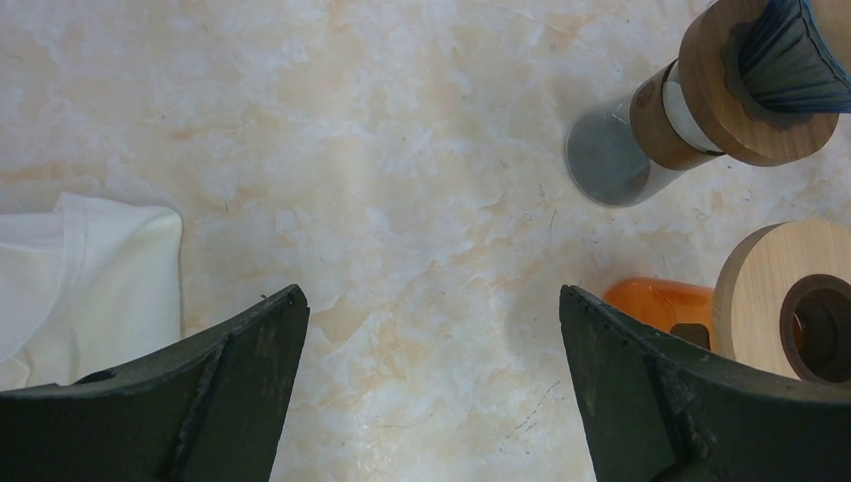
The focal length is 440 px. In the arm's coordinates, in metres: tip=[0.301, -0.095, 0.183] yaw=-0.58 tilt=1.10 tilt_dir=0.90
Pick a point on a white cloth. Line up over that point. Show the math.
White cloth: at (89, 281)
Going straight down, the gripper lands at: (388, 319)
Error right in the picture: about -0.164 m
Error up in the picture: about 0.015 m
Picture right, in the arm's axes = (cos(yaw), sin(yaw)) = (cos(-0.58), sin(-0.58)) = (0.836, -0.548)
Picture up, in the arm's axes = (-sin(yaw), cos(yaw)) = (0.548, 0.836)
Move = error right * picture right + error up * picture up = -0.164 * (0.836, -0.548) + 0.015 * (0.548, 0.836) = (-0.129, 0.102) m
Target = tip + move = (0.301, -0.095) + (-0.129, 0.102) = (0.172, 0.007) m
Length of the move = sqrt((-0.129)^2 + 0.102^2) = 0.164 m
Lined up already (within 0.02 m)? 0.164 >= 0.02, so no
